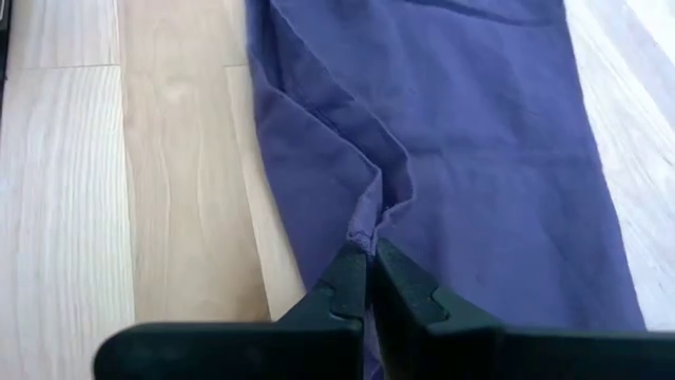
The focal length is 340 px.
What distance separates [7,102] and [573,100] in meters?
0.296

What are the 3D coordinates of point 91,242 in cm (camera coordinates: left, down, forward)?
(9.4, 1.9, 12.9)

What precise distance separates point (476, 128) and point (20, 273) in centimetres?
21.0

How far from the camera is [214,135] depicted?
158 mm

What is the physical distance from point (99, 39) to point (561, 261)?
0.824 ft

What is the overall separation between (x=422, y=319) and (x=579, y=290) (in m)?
0.146

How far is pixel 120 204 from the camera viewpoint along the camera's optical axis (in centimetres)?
13.7

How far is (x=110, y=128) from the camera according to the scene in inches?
5.85

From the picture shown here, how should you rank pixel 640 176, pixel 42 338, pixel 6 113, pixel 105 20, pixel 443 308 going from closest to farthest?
pixel 443 308 → pixel 42 338 → pixel 6 113 → pixel 105 20 → pixel 640 176

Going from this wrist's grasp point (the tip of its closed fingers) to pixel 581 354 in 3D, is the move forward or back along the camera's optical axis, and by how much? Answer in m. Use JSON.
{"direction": "back", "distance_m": 0.073}

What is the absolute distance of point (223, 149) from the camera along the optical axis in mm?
156

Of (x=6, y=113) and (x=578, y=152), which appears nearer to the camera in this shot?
(x=6, y=113)

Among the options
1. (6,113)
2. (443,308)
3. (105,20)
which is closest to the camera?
(443,308)

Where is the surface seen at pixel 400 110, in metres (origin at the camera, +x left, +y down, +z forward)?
(-0.032, -0.043, 0.181)

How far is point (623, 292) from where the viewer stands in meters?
0.167

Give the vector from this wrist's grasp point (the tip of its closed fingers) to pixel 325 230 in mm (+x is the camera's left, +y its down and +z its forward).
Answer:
(16, -2, 36)

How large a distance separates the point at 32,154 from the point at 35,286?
0.054 m

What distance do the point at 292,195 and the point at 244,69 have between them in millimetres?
75

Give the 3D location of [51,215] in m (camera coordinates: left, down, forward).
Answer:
(0.110, 0.009, 0.130)

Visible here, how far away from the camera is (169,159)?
14.9 cm

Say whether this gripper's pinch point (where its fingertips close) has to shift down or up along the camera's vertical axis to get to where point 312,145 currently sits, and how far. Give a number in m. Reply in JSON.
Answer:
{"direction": "up", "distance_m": 0.040}

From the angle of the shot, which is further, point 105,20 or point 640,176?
point 640,176

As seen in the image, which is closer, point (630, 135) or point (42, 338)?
point (42, 338)

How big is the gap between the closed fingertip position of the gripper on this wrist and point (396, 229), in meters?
0.048

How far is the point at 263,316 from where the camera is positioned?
132mm

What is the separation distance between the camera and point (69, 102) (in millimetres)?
149

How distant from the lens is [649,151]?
21.7cm
